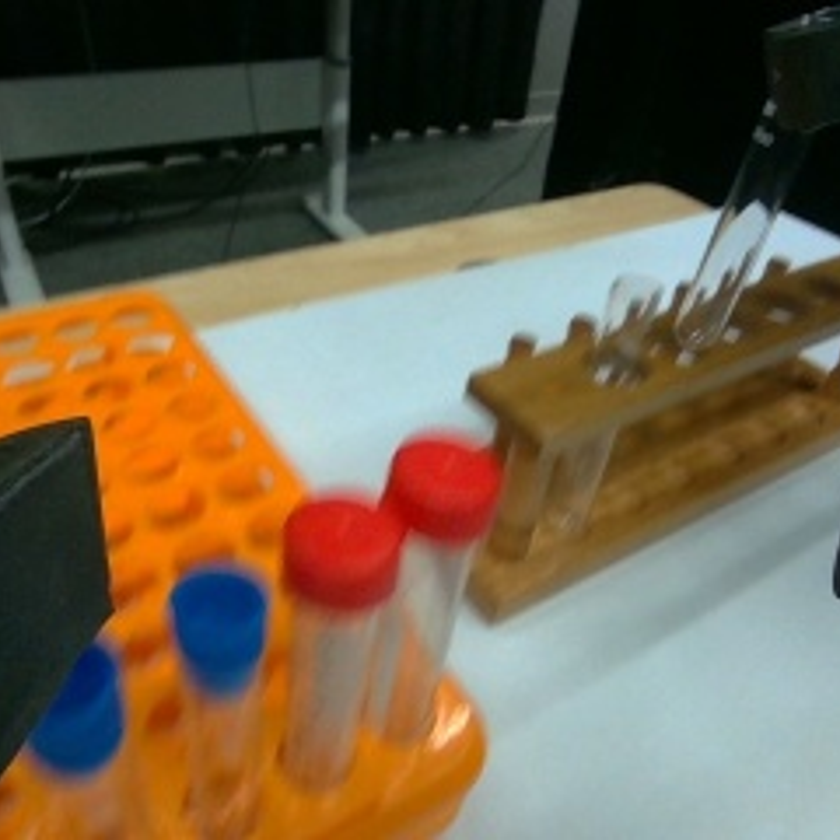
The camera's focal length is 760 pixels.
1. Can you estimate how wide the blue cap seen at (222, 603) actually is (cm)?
approx. 1.4 centimeters
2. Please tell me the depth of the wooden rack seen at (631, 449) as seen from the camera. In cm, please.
approx. 32.3 centimeters
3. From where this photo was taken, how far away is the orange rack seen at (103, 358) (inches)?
approx. 11.6 inches
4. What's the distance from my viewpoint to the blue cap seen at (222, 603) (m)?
approx. 0.122 meters
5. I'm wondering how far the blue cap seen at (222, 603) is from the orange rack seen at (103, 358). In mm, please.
approx. 200 millimeters
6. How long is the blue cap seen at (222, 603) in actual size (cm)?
approx. 2.0 centimeters
